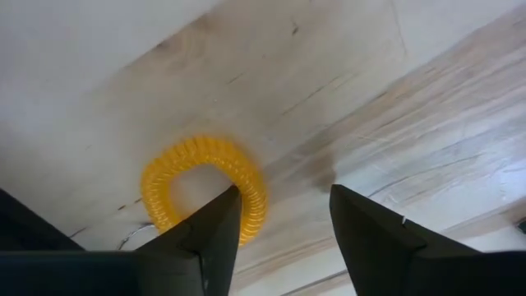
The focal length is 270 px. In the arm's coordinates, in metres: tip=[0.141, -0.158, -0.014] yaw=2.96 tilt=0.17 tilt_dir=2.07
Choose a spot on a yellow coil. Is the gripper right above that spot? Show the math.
Yellow coil: at (203, 150)
Spot straight below the gripper: (289, 195)
Offset right in the picture: about -0.032 m
Offset up in the picture: about 0.025 m
Picture right, in the arm's axes = (cos(yaw), sin(yaw)) = (cos(2.96), sin(2.96)) = (-0.984, 0.181)
Picture up, in the arm's axes = (-sin(yaw), cos(yaw)) = (-0.181, -0.984)
Move = offset right * picture right + offset up * picture up = -0.032 * (-0.984, 0.181) + 0.025 * (-0.181, -0.984) = (0.027, -0.030) m
New position = tip + move = (0.141, -0.158) + (0.027, -0.030) = (0.168, -0.188) m
Length of the move = sqrt(0.027^2 + (-0.030)^2) = 0.040 m
Lined up (within 0.02 m)? 0.040 >= 0.02, so no
